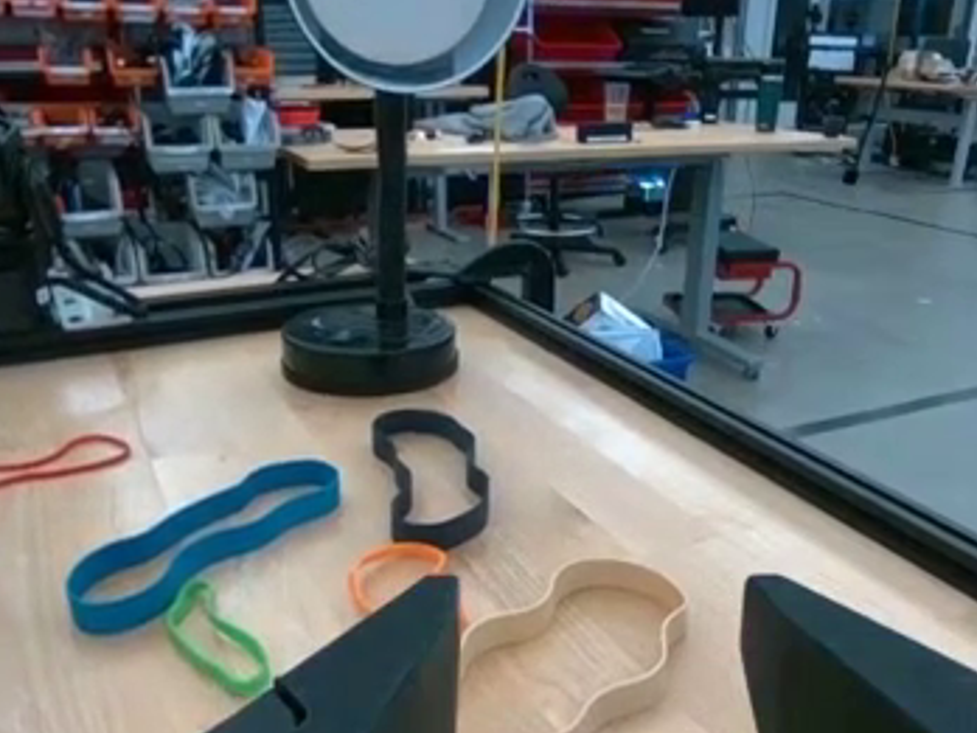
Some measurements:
Along the approach direction, how far must the gripper still advance to reach the desk lamp at (408, 9)? A rough figure will do. Approx. 416 millimetres.
What lateral correction lines the TCP up with the desk lamp at (408, 9)? A rough figure will do. Left: 63 millimetres.
